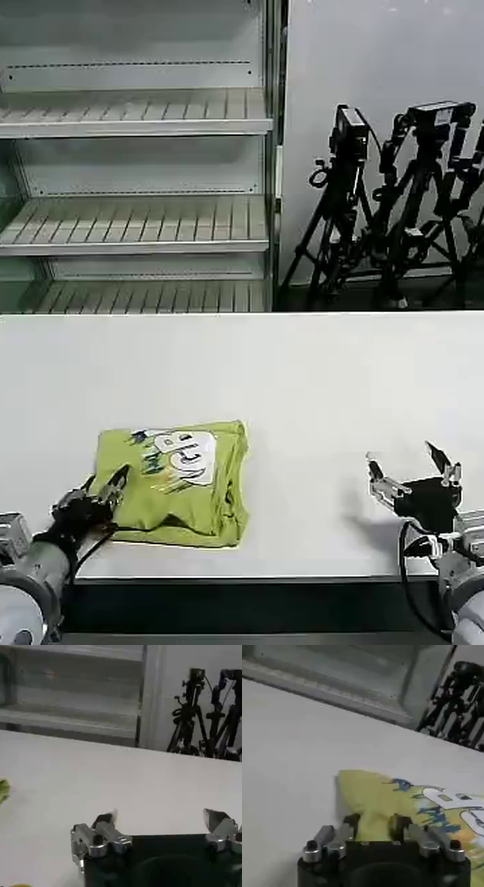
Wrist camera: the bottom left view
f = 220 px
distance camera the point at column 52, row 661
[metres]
1.456 m
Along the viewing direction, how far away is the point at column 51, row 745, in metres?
0.635 m
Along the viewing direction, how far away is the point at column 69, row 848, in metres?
0.279 m
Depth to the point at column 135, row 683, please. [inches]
53.9 in
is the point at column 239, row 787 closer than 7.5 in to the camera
no
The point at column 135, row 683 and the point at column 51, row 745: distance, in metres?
0.908 m
